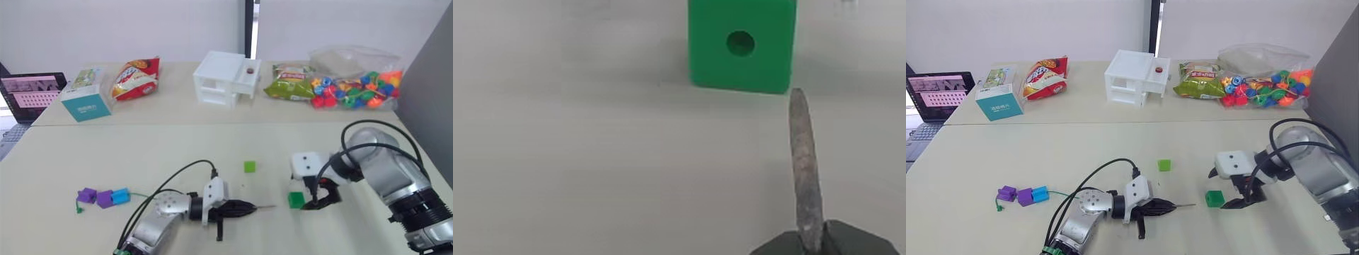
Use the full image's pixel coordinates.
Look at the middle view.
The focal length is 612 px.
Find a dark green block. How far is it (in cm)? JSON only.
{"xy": [744, 22], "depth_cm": 16.0}
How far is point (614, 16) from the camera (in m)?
0.207
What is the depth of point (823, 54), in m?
0.194
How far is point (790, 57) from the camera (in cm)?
16.5
